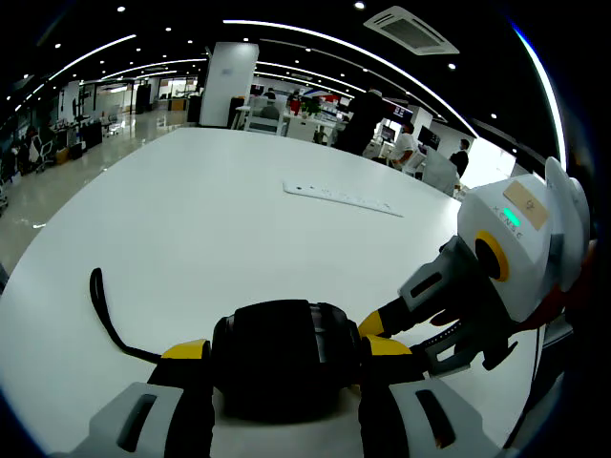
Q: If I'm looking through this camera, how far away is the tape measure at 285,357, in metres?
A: 0.067 m from the camera.
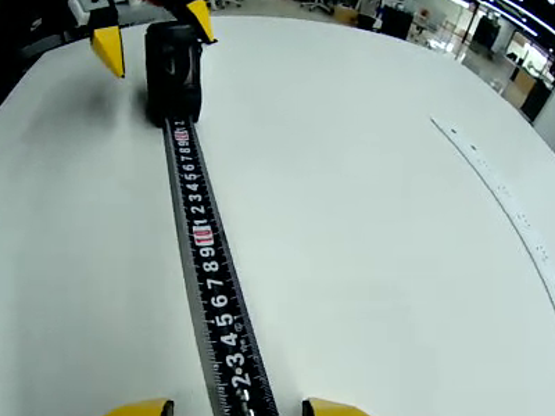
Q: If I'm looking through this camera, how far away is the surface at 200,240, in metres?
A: 0.153 m from the camera.
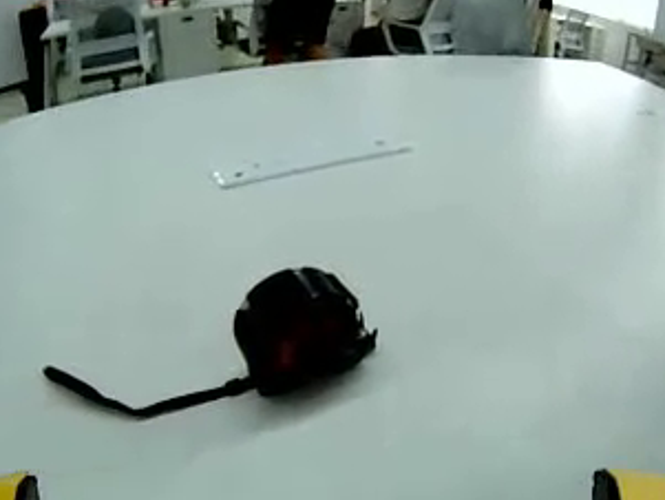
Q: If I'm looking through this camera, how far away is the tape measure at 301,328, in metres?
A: 0.302 m from the camera.
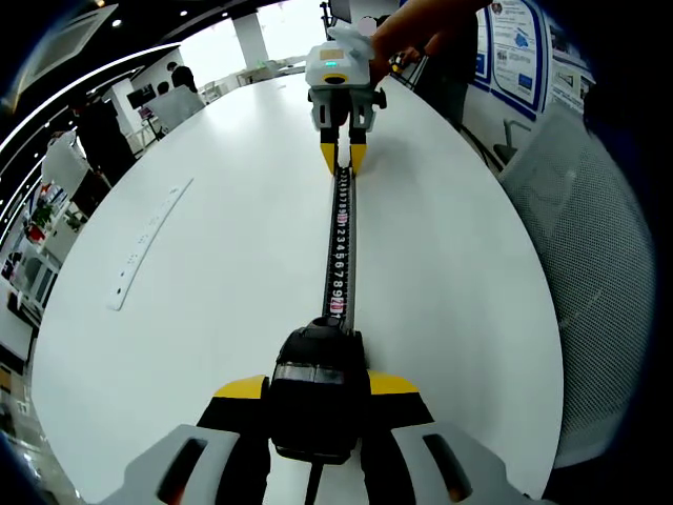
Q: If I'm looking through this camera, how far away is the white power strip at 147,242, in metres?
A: 0.293 m from the camera.
